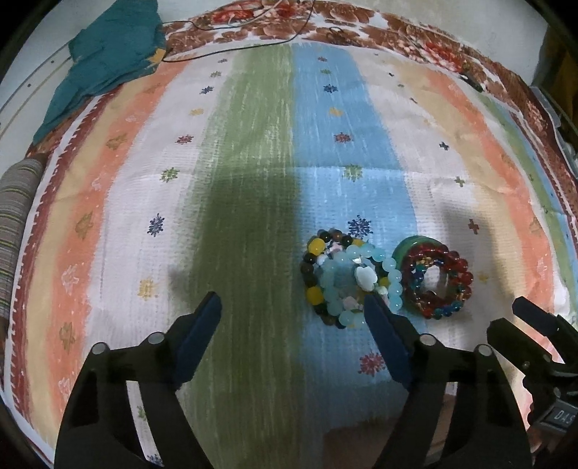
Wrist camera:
The z-distance from the camera to the point at 159,177 is 20.2 centimetres.
The z-distance from the camera to the point at 311,120 is 24.3 centimetres.
The z-distance from the camera to the point at 305,279 is 17.0 centimetres.
The z-distance from the camera to the point at 209,384 is 13.2 centimetres.
The z-distance from the camera to the point at 282,156 is 21.8 centimetres.
The z-distance from the camera to the point at 261,372 is 13.9 centimetres.
The photo places the point at 225,396 at a depth of 12.9 centimetres.
